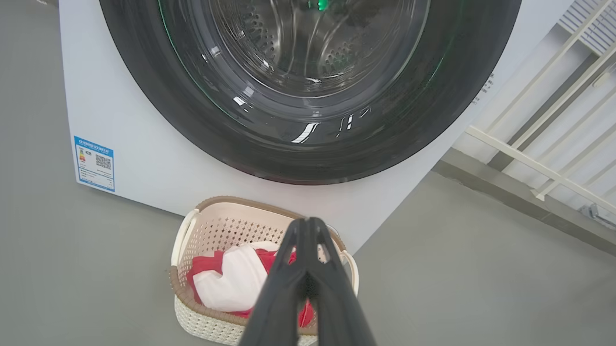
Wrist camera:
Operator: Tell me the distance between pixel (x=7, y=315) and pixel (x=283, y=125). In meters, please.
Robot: 0.457 m
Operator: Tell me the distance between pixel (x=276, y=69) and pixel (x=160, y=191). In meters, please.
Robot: 0.310 m
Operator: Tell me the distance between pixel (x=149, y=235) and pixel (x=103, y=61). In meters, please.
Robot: 0.306 m
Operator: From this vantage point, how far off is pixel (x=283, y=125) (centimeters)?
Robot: 41.7 cm
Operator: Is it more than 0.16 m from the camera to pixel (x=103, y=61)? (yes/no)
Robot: yes
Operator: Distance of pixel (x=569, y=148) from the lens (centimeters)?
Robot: 132.5 cm
